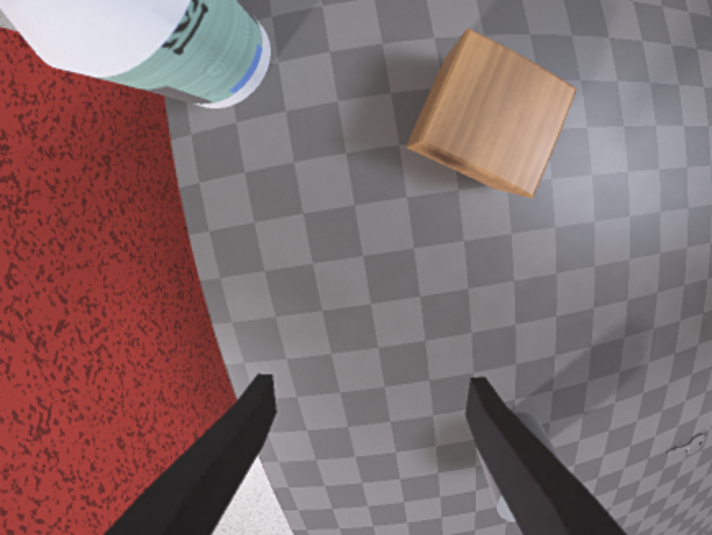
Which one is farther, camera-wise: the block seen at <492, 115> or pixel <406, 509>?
Pixel <406, 509> is further.
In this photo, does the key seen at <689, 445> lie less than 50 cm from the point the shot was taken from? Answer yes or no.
Yes
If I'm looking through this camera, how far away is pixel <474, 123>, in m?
0.127 m from the camera.
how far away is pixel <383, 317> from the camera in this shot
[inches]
The depth is 7.8 in.
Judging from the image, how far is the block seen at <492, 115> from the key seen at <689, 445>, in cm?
Roughly 32.7 cm.
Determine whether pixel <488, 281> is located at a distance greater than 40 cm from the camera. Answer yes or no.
No
